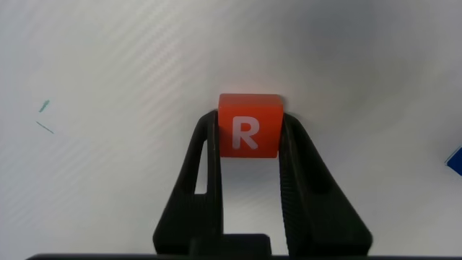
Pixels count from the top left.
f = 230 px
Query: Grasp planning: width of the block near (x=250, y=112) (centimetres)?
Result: Around 2.9 cm, I'd say.
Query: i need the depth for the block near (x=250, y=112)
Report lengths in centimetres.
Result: Depth: 10.4 cm.
